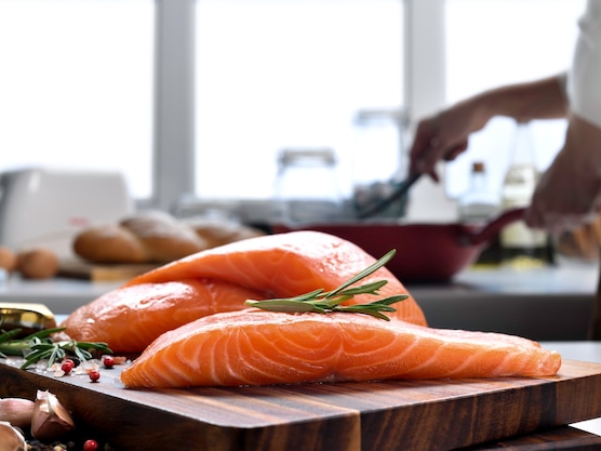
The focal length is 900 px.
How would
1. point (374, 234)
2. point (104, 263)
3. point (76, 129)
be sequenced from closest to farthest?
point (374, 234)
point (104, 263)
point (76, 129)

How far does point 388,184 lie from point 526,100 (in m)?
0.38

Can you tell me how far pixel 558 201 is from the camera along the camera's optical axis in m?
1.49

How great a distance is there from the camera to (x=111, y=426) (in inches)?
18.3

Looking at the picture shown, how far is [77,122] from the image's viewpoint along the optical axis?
3541 millimetres

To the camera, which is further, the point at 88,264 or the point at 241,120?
the point at 241,120

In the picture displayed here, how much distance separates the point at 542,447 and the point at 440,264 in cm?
113

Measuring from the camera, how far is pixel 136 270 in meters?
1.83

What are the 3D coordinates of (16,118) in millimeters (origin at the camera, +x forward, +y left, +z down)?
(3499, 1098, -414)

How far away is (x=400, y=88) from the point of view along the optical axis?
3658mm

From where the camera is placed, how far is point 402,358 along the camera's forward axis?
510 mm

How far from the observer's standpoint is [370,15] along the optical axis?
11.8 feet

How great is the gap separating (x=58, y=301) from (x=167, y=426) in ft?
3.54

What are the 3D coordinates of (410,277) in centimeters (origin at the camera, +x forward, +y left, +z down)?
(160, -19, 9)

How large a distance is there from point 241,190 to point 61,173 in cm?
127

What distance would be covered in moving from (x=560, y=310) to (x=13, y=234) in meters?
1.50

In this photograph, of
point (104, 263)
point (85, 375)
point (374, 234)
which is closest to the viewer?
point (85, 375)

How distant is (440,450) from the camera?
449mm

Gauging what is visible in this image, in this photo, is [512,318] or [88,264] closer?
[512,318]

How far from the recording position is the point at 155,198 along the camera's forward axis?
361 cm

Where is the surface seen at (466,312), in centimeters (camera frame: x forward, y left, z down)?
(147, -27, 14)

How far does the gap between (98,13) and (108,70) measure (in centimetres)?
22

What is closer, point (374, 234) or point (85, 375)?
point (85, 375)
